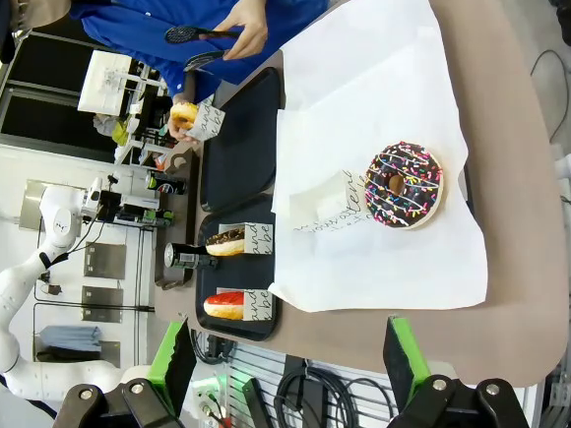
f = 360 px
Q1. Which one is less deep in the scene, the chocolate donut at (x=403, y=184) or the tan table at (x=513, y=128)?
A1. The tan table

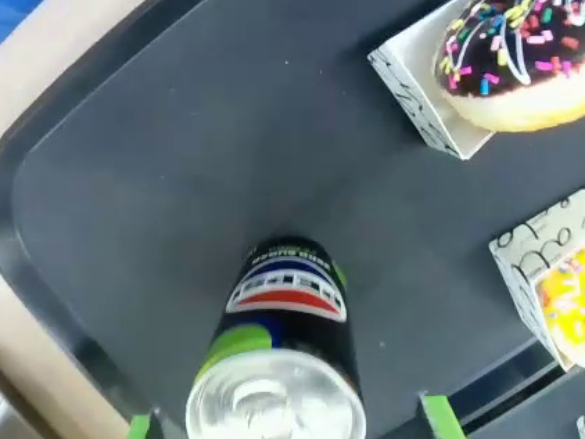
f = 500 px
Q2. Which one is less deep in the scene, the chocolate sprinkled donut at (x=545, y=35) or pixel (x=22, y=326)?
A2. The chocolate sprinkled donut at (x=545, y=35)

